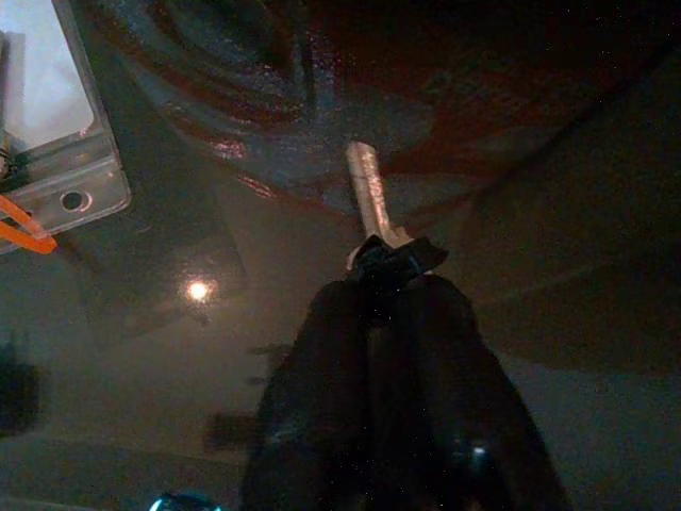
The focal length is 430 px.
(1) Do you have the dark-headed silver key in sight? Write 1 for yes and 0 for no.
Solution: 1
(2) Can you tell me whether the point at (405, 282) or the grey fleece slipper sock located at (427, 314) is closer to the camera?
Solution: can't see any grey fleece slipper sock
